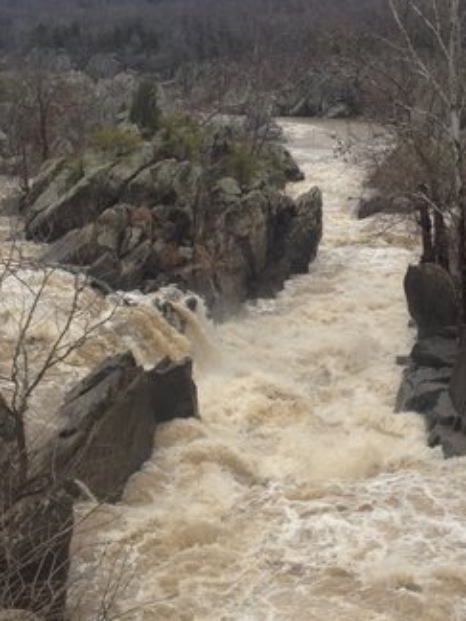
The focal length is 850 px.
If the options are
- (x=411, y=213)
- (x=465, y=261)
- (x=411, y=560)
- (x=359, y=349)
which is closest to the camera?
(x=411, y=560)

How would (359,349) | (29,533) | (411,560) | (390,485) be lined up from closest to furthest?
(29,533) < (411,560) < (390,485) < (359,349)

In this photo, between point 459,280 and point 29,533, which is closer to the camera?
point 29,533

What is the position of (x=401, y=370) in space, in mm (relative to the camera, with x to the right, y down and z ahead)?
(3577, 1280, 17705)

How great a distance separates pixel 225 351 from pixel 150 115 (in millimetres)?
12918

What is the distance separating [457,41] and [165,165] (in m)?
10.3

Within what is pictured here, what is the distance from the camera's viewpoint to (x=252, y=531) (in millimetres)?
11858

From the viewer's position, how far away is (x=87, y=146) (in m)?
29.0

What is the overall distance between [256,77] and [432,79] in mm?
28241

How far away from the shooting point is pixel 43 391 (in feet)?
50.0

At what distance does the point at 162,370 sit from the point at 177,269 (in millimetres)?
7198

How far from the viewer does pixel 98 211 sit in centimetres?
2384

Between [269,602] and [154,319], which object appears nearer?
[269,602]

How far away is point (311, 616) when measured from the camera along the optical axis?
9.90 metres

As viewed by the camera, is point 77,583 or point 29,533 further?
point 77,583

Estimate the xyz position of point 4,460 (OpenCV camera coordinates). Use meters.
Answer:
(-2.68, 1.78, 10.18)

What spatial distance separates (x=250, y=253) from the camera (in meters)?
23.6

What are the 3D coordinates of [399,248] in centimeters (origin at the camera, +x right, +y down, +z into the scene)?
(535, -199, 2691)

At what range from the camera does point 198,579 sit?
35.3ft

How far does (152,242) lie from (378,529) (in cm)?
1259

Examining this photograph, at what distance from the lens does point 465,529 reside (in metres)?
11.5

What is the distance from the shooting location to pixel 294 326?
832 inches

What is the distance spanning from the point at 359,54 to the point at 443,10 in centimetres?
204
